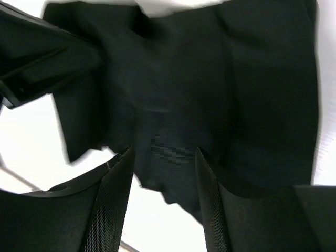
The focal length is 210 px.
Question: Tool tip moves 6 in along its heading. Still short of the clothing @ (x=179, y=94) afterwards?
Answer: no

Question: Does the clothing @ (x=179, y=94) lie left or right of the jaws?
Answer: right

